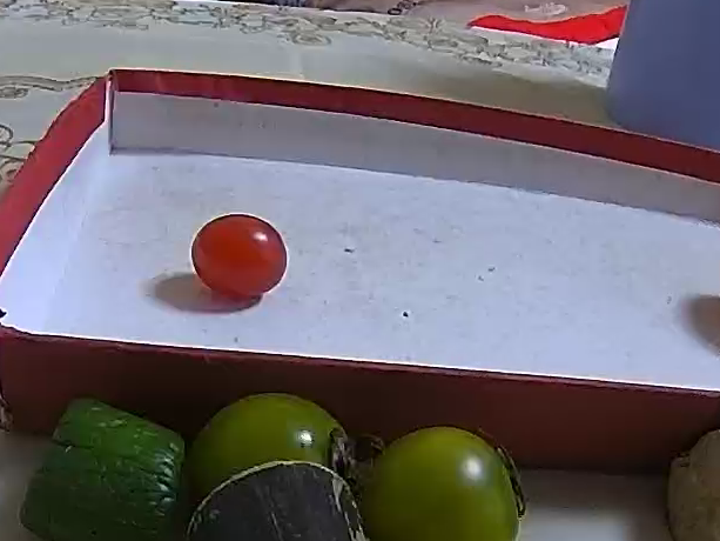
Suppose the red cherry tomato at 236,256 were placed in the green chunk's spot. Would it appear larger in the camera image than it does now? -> Yes
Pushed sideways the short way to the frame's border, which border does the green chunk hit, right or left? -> Left
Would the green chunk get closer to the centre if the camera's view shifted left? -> Yes
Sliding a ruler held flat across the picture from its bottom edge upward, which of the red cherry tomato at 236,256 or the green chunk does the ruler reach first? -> The green chunk
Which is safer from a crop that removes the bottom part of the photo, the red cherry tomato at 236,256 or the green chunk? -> The red cherry tomato
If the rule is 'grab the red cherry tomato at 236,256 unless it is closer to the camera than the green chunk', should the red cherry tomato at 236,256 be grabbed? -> Yes
